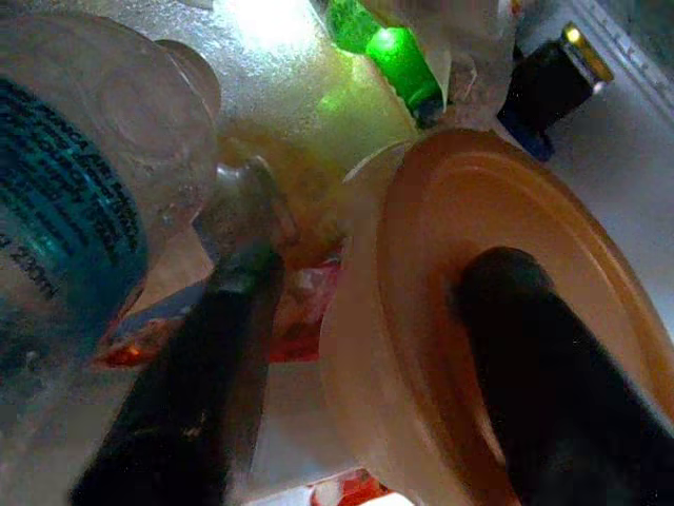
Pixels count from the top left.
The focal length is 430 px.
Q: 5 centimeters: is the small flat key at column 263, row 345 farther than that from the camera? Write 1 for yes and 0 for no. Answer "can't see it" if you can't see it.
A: can't see it
